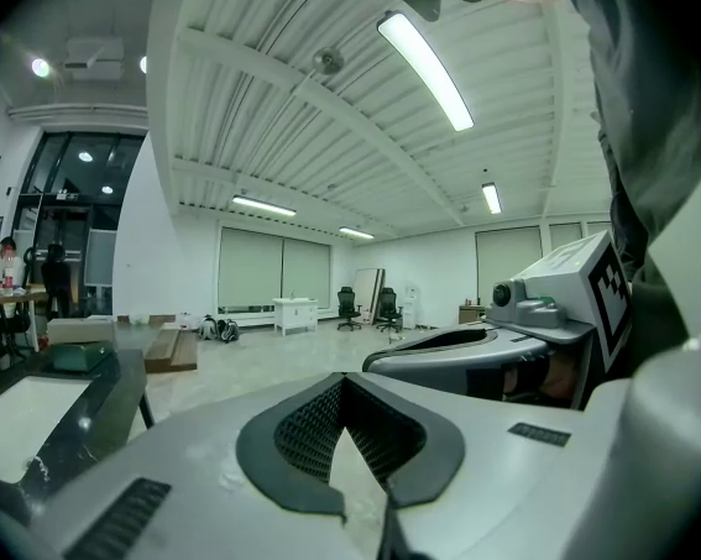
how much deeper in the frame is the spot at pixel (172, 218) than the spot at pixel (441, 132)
129 cm
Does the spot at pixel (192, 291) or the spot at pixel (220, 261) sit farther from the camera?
the spot at pixel (220, 261)
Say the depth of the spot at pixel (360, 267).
641 cm
